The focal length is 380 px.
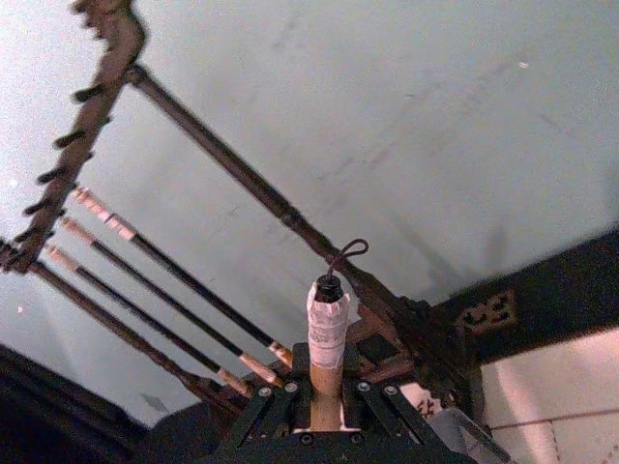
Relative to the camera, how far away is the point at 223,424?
1.337 feet

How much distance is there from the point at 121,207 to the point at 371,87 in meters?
0.330

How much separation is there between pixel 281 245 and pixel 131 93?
211mm

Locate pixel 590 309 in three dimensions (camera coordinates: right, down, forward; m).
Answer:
(0.204, 0.056, 0.272)

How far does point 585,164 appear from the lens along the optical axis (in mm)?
284

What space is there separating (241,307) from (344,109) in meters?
0.316

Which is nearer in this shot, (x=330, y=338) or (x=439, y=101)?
(x=330, y=338)

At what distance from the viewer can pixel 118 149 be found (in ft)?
1.316

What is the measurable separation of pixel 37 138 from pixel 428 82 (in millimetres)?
420

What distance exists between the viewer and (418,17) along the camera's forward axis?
0.835ft

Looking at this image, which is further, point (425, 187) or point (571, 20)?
point (425, 187)

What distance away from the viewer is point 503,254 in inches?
13.88

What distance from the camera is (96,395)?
0.883m

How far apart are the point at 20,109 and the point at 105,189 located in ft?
0.378

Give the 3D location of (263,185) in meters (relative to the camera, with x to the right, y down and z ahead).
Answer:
(-0.027, -0.029, 0.235)

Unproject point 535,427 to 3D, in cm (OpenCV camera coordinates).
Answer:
(14.8, 12.7, 24.5)

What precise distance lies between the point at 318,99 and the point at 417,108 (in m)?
0.078

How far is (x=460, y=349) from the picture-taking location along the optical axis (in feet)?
0.990

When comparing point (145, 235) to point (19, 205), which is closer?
point (145, 235)

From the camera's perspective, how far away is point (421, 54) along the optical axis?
26.8 cm

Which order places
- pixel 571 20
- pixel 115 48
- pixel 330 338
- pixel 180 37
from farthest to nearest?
pixel 180 37
pixel 571 20
pixel 115 48
pixel 330 338

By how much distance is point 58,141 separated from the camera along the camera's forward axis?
0.233m

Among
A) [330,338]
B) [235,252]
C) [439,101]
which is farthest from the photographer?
[235,252]
